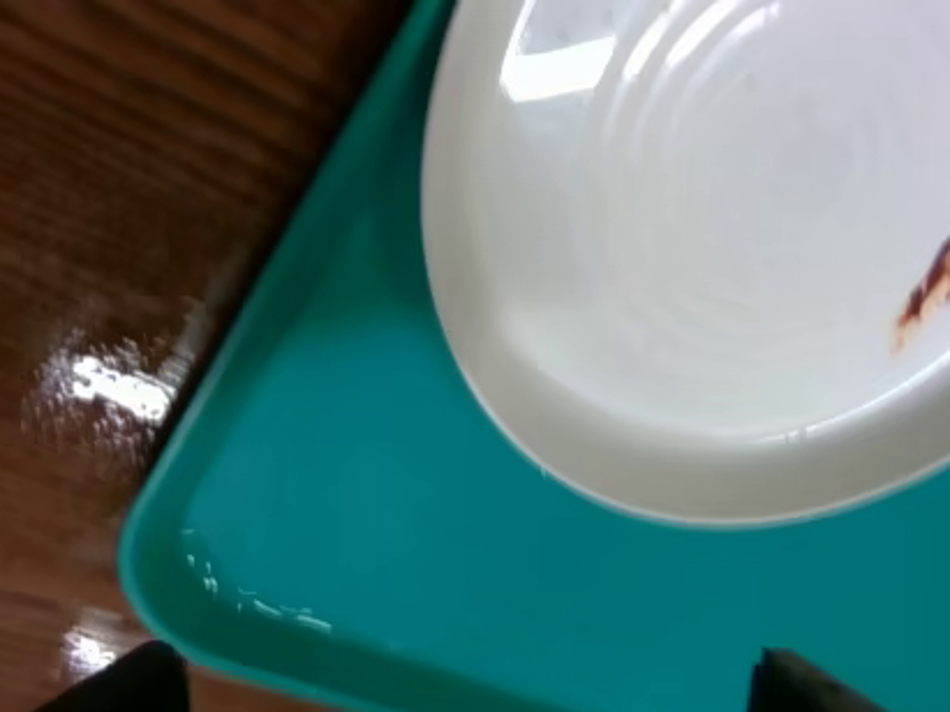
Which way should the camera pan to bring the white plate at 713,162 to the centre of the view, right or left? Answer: right
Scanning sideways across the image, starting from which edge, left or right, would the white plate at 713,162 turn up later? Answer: left
